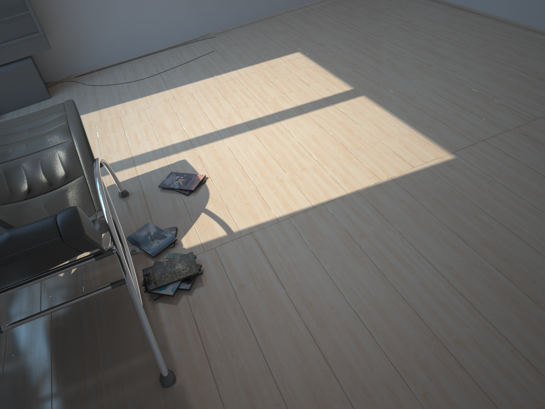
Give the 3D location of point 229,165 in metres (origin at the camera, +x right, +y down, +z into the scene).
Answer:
(-0.33, -0.30, 3.62)

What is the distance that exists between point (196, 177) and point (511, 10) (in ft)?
11.9

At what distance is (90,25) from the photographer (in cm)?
560

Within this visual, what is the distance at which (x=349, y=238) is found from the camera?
276 centimetres

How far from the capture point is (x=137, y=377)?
7.45 ft

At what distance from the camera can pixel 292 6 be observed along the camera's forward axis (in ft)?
20.9

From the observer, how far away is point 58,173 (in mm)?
2828

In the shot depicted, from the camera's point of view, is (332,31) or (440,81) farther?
(332,31)

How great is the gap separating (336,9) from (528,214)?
4372 mm

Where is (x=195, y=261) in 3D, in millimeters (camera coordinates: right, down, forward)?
(-452, 331, 2755)

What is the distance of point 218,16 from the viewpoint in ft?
20.0

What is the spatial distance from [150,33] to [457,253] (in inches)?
191

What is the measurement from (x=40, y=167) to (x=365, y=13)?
446 centimetres

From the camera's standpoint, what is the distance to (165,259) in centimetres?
284

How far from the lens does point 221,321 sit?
2.45m

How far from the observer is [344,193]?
3.10 m

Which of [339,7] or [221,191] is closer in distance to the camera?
[221,191]

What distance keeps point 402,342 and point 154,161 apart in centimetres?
252

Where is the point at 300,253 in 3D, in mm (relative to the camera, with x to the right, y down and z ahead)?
(165, 285, 2734)

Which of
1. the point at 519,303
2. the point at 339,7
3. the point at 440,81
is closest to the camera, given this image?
the point at 519,303

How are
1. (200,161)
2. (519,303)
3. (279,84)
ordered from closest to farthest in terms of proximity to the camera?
(519,303), (200,161), (279,84)

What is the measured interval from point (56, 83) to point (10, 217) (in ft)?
11.9
